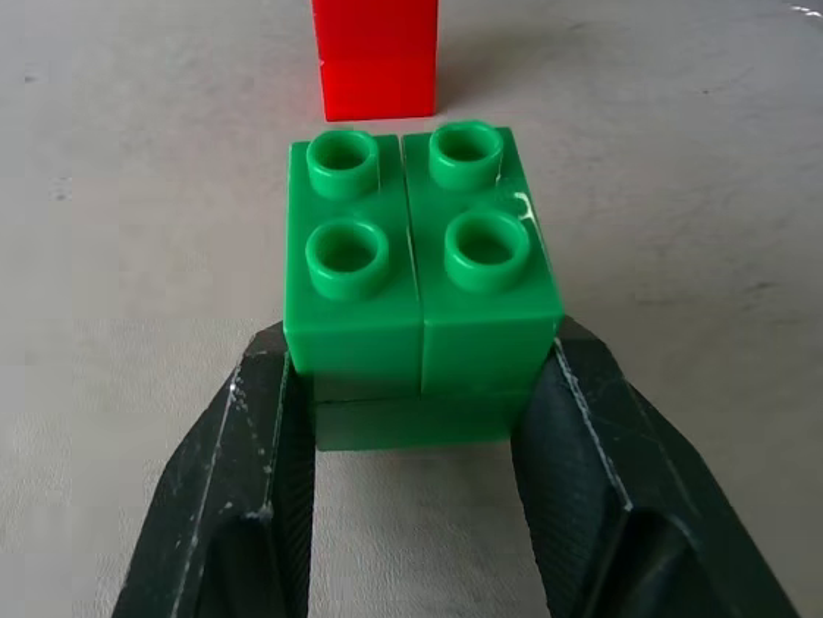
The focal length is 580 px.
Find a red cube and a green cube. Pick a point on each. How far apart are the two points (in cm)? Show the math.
Red cube: pixel (374, 30), depth ≈ 15.1 cm
Green cube: pixel (426, 275), depth ≈ 7.4 cm
Offset across the image ≈ 6.8 cm
Depth offset = 15.1 - 7.4 = 7.7 cm
Total distance = sqrt(offset across the image^2 + depth offset^2) = sqrt(6.8^2 + 7.7^2) = 10.3 cm
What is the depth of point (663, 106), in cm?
16.5
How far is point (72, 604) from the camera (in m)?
0.096
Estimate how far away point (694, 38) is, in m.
0.185
